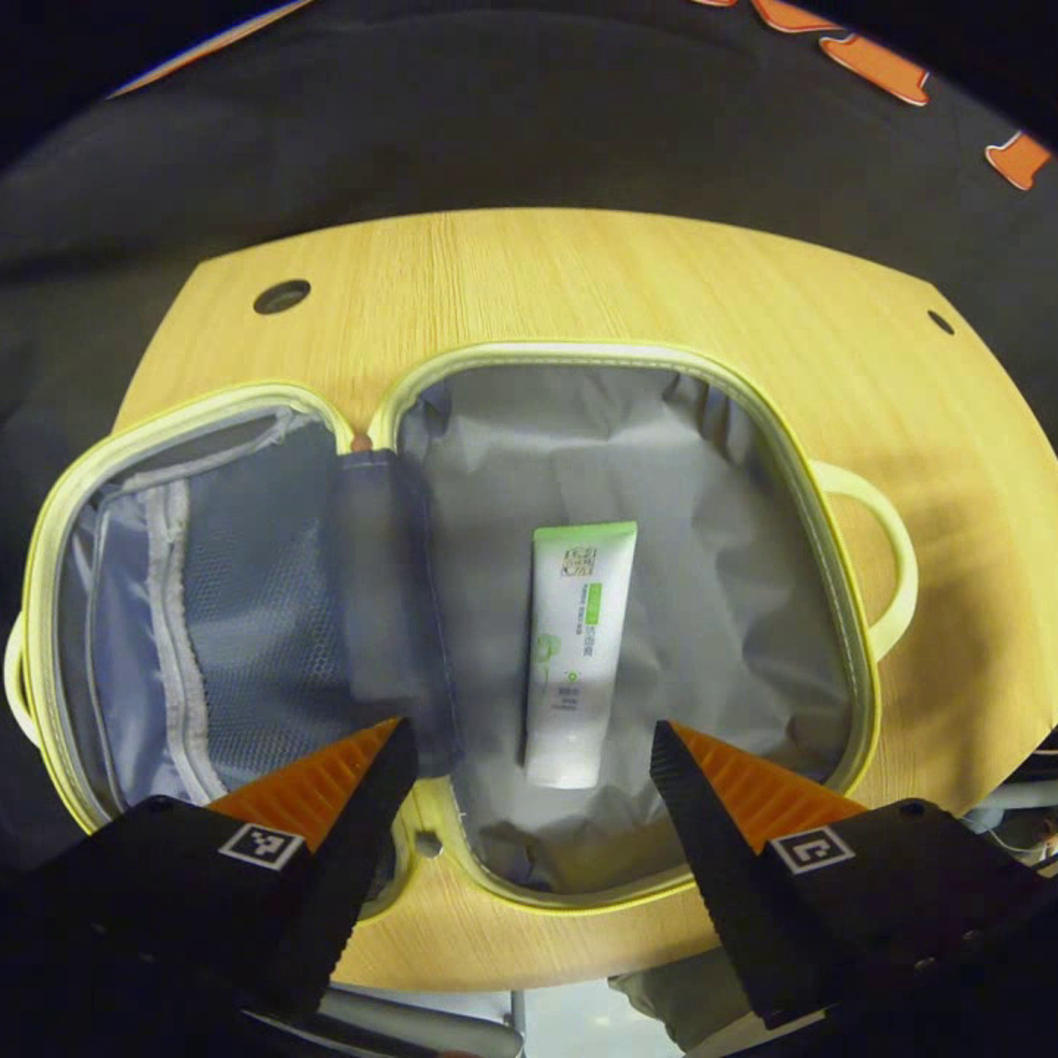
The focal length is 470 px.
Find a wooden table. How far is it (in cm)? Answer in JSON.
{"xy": [626, 279], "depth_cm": 39.2}
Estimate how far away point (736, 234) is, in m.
0.458
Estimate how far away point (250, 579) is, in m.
0.220
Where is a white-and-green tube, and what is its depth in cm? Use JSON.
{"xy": [575, 654], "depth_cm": 21.4}
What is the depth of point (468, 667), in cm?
24.0
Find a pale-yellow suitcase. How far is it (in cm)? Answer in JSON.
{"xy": [626, 360], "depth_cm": 26.1}
